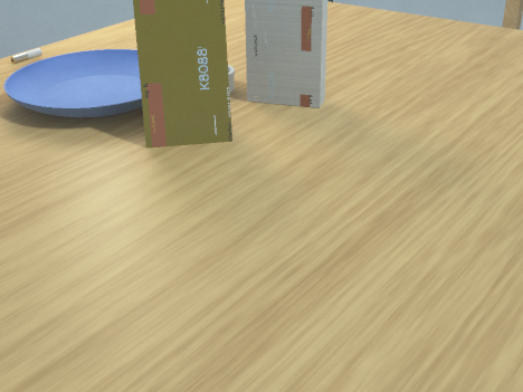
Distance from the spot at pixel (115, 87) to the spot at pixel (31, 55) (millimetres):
184
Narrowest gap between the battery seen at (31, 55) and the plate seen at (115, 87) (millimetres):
85
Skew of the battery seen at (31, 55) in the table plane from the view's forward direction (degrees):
36
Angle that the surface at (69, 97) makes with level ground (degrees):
0
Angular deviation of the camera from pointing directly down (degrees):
61
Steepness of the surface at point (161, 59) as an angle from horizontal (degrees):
76
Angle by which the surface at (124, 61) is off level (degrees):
35
